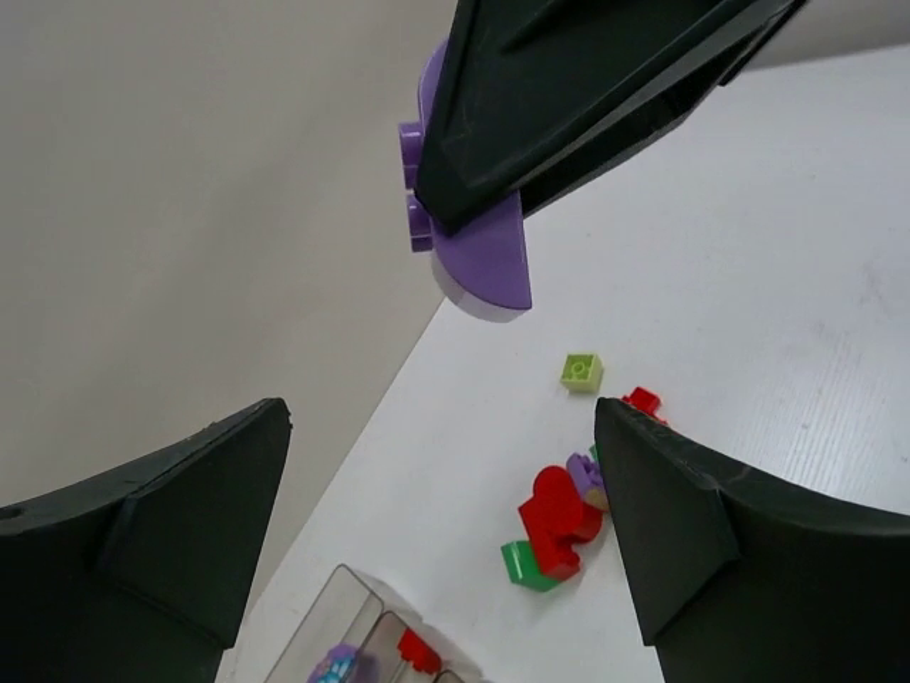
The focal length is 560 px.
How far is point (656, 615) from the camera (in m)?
0.102
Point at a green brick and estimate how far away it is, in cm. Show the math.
Location: (519, 558)
Edge pixels: (507, 545), (543, 590)
Apparent size = √((543 - 507)² + (590 - 545)²) = 58 px
Physical size ≈ 4.9 cm
Depth = focal length × physical size / apparent size = 560 × 4.9 / 58 = 47.3 cm
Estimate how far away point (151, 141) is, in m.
0.474
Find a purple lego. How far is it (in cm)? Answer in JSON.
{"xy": [583, 468], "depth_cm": 44.2}
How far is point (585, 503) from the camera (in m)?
0.447
